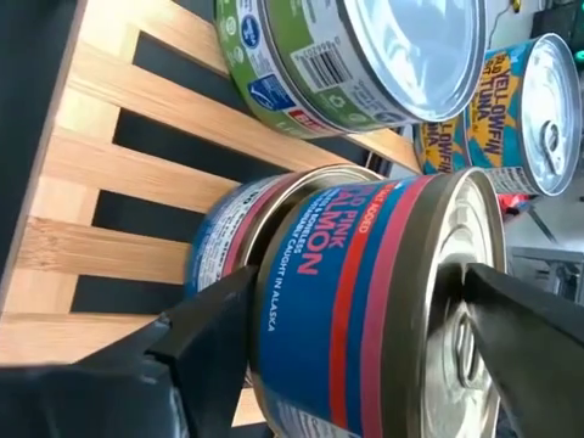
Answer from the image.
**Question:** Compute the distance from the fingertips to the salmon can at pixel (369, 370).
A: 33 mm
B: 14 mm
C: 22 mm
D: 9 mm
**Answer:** A

